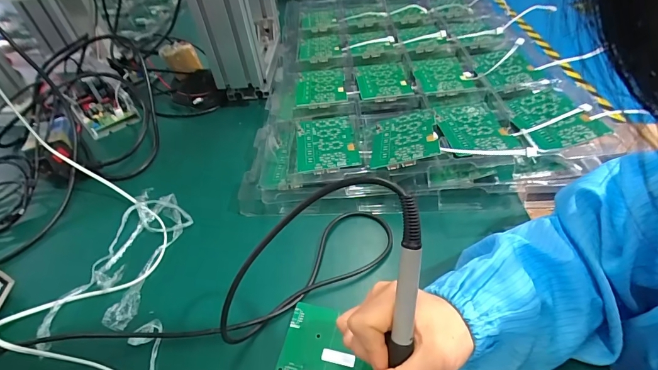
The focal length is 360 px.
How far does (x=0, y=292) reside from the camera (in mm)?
390

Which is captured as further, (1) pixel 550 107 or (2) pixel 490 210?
(1) pixel 550 107

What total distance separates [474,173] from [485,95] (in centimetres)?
17.4

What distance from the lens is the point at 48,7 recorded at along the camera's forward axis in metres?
0.73

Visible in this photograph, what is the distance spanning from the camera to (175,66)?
703 mm

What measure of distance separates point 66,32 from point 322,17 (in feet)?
1.86

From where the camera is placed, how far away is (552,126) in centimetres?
46.9

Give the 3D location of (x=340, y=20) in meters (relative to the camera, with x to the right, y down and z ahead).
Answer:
(0.027, -0.376, 0.820)

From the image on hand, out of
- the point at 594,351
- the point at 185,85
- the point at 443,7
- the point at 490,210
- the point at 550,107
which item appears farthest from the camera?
the point at 443,7

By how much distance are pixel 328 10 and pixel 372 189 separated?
652 millimetres

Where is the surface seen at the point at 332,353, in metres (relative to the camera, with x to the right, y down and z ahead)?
(0.003, 0.155, 0.329)

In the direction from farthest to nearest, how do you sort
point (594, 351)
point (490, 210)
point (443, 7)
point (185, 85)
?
point (443, 7) > point (185, 85) > point (490, 210) > point (594, 351)

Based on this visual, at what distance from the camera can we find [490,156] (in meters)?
0.42

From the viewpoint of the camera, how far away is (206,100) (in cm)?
66.4

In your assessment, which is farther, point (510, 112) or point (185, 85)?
point (185, 85)

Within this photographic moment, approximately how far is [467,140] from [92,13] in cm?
82.5

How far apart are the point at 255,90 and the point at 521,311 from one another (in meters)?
0.54

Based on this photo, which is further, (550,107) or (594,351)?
(550,107)

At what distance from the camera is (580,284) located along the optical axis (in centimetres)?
28.7

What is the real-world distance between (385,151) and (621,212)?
0.24m

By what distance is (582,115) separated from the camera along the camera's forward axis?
1.526 feet

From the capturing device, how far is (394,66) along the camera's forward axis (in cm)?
65.1

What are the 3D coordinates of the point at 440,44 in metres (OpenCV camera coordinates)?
(0.213, -0.267, 0.685)
